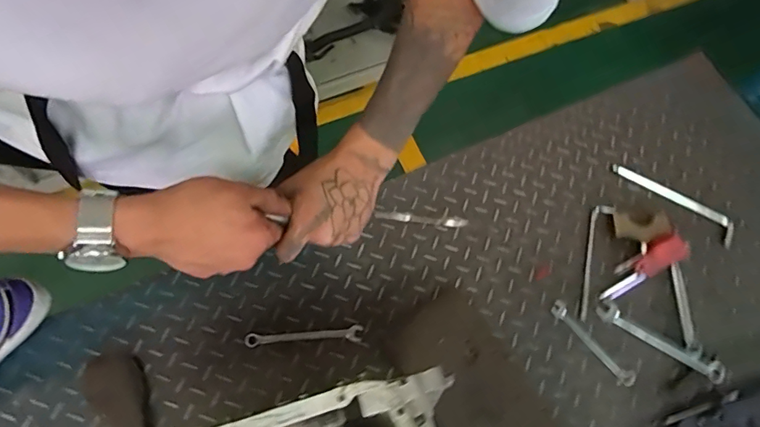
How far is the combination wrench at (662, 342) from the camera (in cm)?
71.1
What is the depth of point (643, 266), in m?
0.731
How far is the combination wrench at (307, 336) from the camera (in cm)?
68.9
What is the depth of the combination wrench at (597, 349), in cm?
71.1
